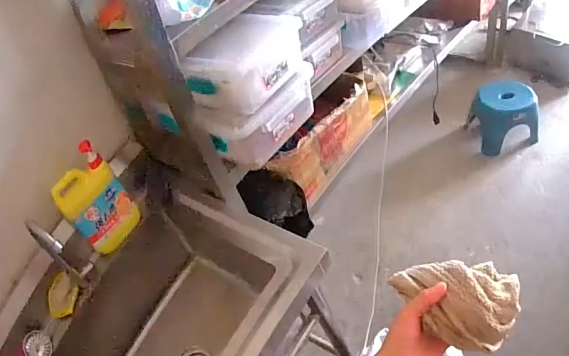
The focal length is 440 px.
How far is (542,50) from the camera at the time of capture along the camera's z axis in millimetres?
1858

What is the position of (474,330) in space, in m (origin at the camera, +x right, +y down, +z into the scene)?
(0.199, 0.164, 0.420)

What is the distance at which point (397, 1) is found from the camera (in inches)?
45.01

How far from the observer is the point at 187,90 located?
81.4 centimetres

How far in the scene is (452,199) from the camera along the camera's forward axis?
1.708 metres

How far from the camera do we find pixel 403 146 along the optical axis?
188.3 centimetres

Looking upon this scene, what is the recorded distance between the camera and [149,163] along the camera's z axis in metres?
1.072

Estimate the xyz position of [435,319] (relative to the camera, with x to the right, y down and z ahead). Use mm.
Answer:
(160, 154, 439)

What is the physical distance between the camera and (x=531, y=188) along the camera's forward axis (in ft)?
5.169

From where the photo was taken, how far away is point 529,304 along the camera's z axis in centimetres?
131.5

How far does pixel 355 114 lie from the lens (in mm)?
1288

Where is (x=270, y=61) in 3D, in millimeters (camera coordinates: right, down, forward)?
(-38, -221, 831)
